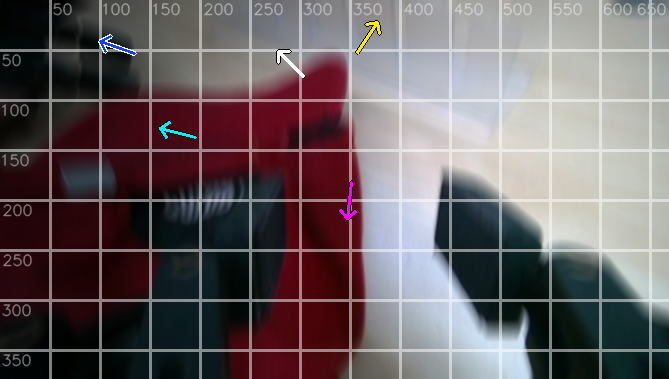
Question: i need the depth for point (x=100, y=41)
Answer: 299mm

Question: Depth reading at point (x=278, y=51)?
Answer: 311mm

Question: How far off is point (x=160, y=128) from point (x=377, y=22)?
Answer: 160mm

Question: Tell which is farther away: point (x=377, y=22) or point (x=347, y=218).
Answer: Point (x=377, y=22)

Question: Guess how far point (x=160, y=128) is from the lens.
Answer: 230mm

